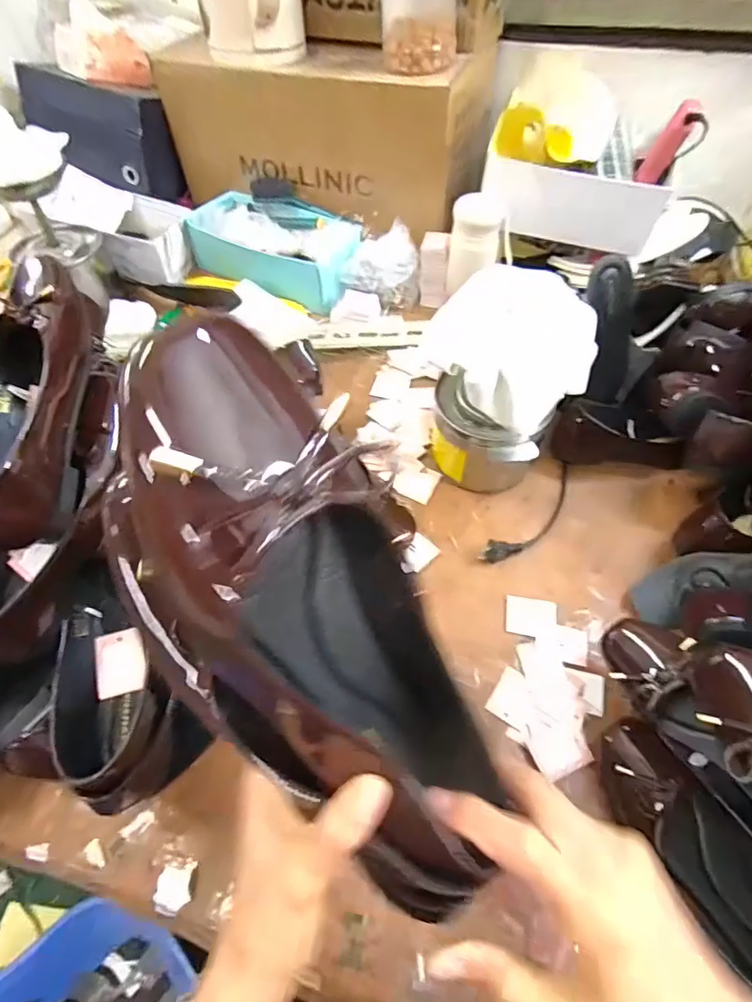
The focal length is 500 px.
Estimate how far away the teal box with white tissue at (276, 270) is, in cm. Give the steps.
Edge pixels: (189, 213), (345, 272)
True size ≈ 29.7 cm
Apparent size = sqrt((345 - 189)^2 + (272 - 213)^2) = 167 px
Depth = focal length * true size / apparent size = 500 * 29.7 / 167 = 88.9 cm
